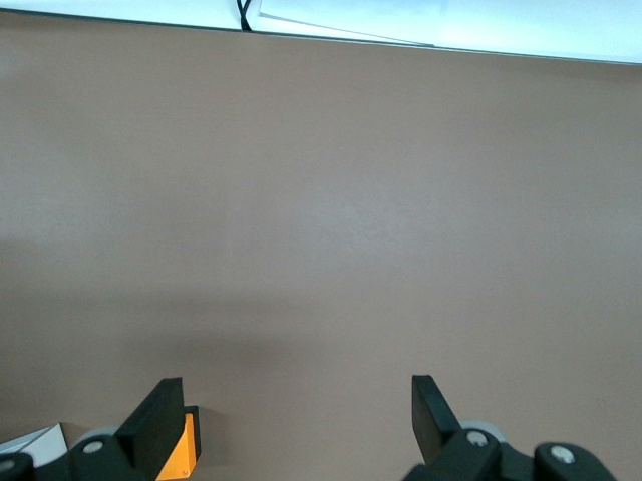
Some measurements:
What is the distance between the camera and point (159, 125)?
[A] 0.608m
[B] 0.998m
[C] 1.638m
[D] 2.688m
A
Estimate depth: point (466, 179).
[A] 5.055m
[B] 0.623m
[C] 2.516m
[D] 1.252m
B
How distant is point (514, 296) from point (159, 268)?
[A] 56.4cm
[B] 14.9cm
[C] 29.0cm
A
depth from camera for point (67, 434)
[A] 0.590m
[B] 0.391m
A
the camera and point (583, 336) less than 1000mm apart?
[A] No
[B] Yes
B
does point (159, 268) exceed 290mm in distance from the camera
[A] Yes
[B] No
A
